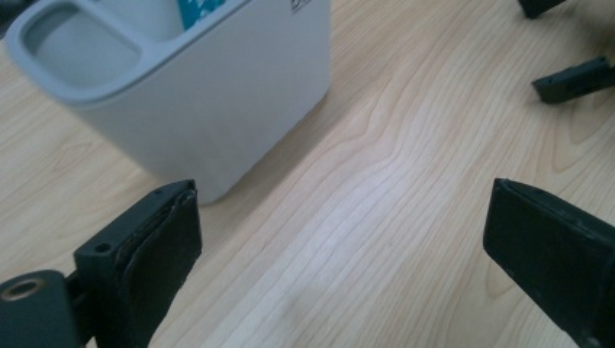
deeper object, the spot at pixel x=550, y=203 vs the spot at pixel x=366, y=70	the spot at pixel x=366, y=70
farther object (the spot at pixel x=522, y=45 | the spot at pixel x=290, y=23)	the spot at pixel x=522, y=45
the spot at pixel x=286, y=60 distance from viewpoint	175 millimeters
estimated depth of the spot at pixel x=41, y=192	226 millimeters
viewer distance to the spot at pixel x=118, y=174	228 millimeters
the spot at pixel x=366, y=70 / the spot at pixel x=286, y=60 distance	103 millimeters
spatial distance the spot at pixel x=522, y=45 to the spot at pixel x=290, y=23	210 millimeters
